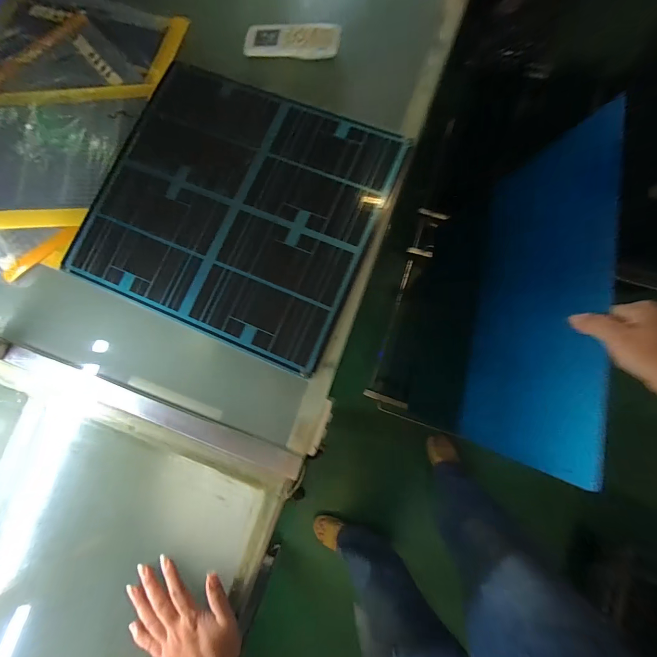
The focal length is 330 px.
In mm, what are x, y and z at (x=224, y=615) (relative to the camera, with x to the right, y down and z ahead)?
(-135, 373, 428)

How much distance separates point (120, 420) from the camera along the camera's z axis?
494 mm

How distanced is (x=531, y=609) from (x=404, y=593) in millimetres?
368

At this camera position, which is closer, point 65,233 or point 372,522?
point 65,233

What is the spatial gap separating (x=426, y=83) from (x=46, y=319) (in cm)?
83.6

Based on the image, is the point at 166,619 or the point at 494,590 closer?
the point at 166,619

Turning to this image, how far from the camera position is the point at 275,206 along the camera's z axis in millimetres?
521

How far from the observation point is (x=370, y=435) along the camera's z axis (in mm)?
1199

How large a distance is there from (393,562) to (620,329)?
2.745ft

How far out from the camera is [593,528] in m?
0.95

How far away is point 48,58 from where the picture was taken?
595mm

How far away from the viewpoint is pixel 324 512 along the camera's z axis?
3.756 feet

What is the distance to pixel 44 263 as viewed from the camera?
20.72 inches

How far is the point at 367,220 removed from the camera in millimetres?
513

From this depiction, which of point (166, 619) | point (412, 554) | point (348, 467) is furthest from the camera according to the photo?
point (348, 467)

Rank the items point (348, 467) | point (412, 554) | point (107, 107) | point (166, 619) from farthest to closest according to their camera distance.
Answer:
point (348, 467) → point (412, 554) → point (107, 107) → point (166, 619)

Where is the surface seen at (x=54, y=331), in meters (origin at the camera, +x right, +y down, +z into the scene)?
(-0.572, 0.006, 0.685)

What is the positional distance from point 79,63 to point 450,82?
1056mm

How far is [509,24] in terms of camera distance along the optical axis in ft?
3.93

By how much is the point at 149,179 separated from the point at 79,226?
141mm

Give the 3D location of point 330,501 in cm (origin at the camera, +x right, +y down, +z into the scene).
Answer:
(0.8, 60.8, 115.8)

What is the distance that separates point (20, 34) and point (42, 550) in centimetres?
103.7

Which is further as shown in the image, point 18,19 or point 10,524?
point 18,19
